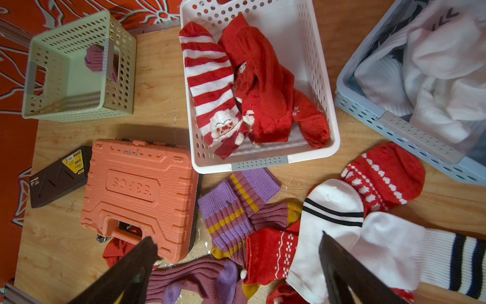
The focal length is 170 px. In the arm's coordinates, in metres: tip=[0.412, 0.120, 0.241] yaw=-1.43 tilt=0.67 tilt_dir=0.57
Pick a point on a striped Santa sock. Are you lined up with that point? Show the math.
Striped Santa sock: pixel (208, 70)
Going straight down, the gripper lands at: (278, 195)
Error right in the picture ~ -0.100 m
Error up in the picture ~ 0.194 m
Picture right, in the arm's axes = (cos(yaw), sin(yaw)) = (cos(-1.43), sin(-1.43)) = (0.140, -0.990)
Picture up, in the arm's axes = (-sin(yaw), cos(yaw)) = (0.990, 0.140)
Move = error right * picture right + error up * picture up = -0.100 * (0.140, -0.990) + 0.194 * (0.990, 0.140) = (0.178, 0.126) m
Goal = tip + move = (0.412, 0.120) + (0.178, 0.126) = (0.590, 0.246) m
Length of the move = sqrt(0.178**2 + 0.126**2) = 0.218 m
Lined up (within 0.02 m)? 0.218 >= 0.02, so no
